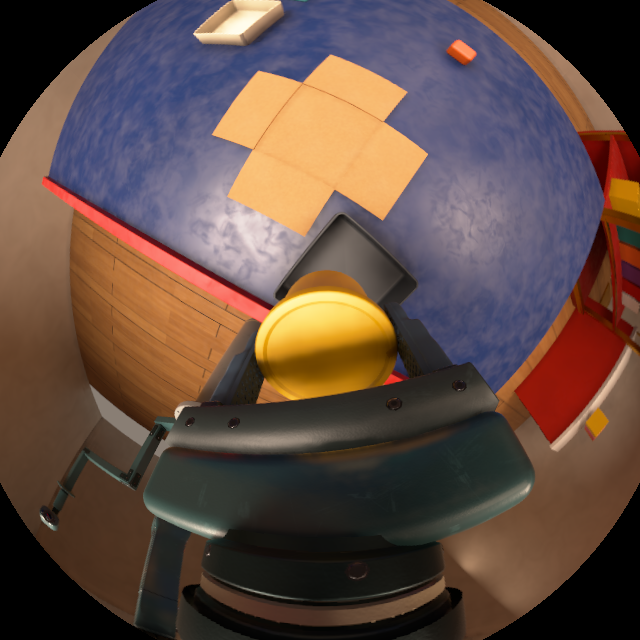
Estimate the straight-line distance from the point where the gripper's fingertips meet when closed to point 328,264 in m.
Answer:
0.218

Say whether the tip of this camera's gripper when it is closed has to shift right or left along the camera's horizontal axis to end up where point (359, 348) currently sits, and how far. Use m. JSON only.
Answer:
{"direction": "right", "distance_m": 0.018}

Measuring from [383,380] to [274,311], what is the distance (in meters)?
0.079

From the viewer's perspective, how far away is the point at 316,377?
13.1 centimetres

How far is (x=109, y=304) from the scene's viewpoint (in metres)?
1.286

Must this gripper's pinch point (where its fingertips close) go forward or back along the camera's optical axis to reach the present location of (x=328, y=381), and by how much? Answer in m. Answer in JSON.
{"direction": "back", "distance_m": 0.020}

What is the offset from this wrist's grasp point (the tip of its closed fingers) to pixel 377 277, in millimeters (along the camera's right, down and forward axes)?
(94, -78, 202)

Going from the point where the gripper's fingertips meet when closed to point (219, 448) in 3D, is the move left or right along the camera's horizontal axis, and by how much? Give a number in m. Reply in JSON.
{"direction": "left", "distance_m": 0.034}

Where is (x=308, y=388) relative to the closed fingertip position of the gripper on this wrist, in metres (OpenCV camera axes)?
(-0.012, 0.038, -0.017)

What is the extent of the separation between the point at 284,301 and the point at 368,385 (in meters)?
0.076

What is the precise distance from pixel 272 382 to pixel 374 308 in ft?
0.255

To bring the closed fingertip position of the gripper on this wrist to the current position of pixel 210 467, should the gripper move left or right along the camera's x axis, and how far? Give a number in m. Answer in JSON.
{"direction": "left", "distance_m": 0.035}

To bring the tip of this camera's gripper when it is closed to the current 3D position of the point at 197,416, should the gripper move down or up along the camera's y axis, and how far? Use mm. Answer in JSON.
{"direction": "down", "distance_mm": 30}

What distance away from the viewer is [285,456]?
0.158ft

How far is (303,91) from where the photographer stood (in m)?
0.208

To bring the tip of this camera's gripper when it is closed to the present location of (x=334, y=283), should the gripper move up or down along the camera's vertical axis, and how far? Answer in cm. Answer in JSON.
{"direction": "up", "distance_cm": 2.8}

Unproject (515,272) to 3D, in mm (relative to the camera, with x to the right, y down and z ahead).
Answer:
(433, -105, 333)

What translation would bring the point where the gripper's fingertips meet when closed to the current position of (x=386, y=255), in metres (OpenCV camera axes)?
(0.105, -0.112, 0.181)

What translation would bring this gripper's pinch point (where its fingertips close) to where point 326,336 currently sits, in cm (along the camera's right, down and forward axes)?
(-0.1, 0.3, -3.5)

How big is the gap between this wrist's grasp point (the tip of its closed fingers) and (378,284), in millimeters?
239
